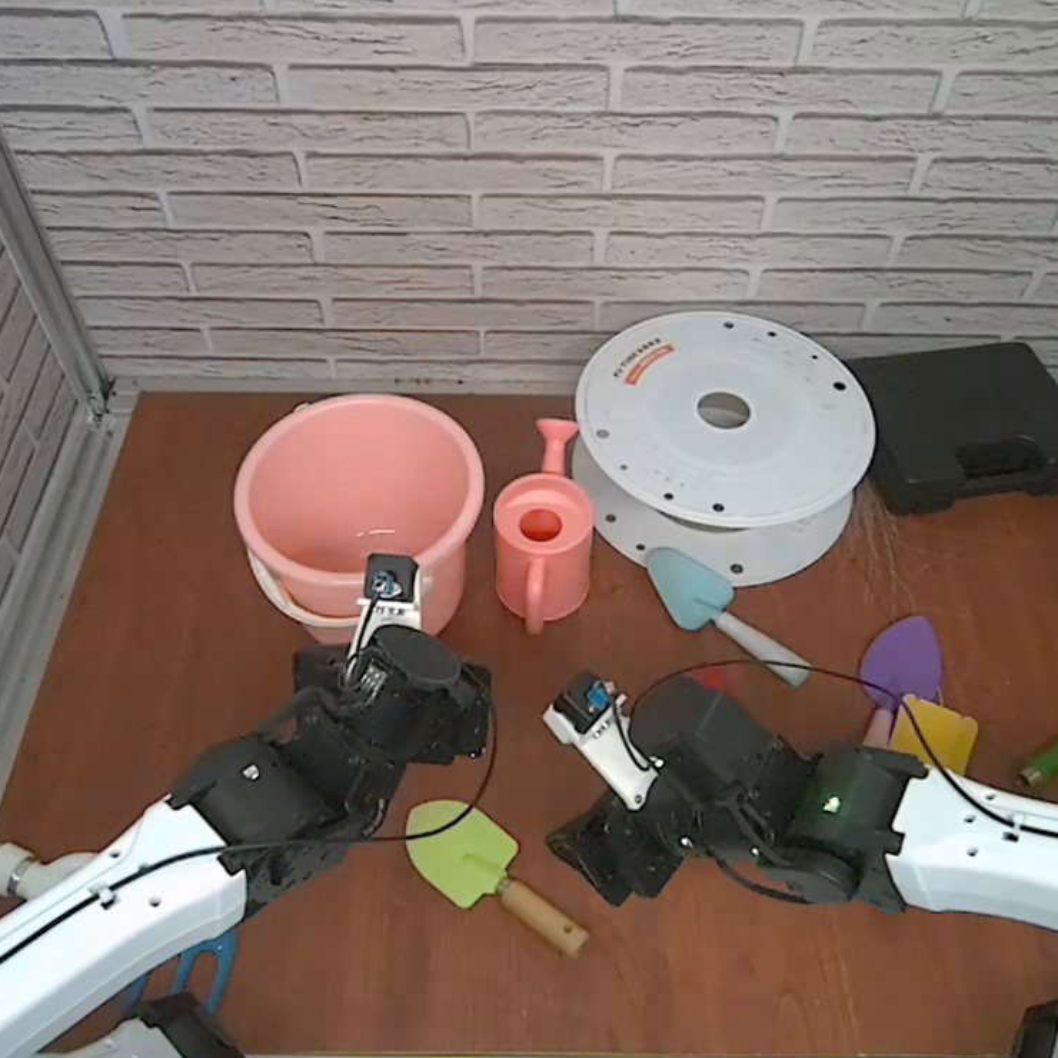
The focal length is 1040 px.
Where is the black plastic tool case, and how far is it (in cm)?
(955, 423), 108.1 cm
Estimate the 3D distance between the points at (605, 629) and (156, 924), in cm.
59.5
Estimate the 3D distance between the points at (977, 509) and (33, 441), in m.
1.03
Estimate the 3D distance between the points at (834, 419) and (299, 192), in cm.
60.3
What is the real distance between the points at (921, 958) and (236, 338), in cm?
94.5
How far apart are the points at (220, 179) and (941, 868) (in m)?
0.90
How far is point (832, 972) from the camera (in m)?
0.83
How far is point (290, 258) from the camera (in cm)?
111.6
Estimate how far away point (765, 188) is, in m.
1.06
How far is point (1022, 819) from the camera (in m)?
0.52
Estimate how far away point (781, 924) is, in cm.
85.4
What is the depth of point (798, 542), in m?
1.10
